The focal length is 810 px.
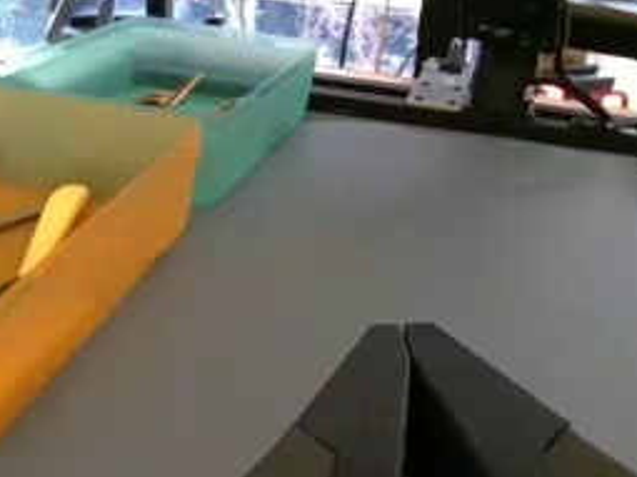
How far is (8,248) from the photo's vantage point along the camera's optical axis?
1.505 feet

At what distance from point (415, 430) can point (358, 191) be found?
19.72 inches

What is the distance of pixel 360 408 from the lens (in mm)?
78

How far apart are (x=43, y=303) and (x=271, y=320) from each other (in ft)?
0.415

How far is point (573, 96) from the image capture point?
27.99 inches

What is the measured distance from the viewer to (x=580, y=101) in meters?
0.706

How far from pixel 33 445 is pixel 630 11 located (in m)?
0.946

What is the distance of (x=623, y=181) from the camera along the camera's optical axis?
642mm

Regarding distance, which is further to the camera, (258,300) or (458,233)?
(458,233)

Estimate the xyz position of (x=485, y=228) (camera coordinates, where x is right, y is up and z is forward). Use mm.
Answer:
(112, 7, 544)

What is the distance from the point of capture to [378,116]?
73.3 centimetres

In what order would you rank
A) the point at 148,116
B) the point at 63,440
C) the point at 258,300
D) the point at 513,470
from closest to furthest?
the point at 513,470 < the point at 63,440 < the point at 258,300 < the point at 148,116

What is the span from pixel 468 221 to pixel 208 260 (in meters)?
0.187

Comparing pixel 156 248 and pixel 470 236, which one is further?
pixel 470 236

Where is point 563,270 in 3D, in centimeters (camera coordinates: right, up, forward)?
(15.0, -2.0, 49.6)

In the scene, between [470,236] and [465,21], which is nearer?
[470,236]

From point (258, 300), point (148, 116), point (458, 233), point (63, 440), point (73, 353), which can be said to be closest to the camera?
point (63, 440)

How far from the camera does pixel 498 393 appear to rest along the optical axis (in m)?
0.082

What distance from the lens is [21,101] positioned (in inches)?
20.16

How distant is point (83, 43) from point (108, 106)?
23.6cm

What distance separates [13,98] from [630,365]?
39.8 cm

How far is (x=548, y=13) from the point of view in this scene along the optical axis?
0.669 metres

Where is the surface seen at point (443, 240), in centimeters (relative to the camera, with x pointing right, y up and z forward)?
(8.1, -0.1, 52.2)
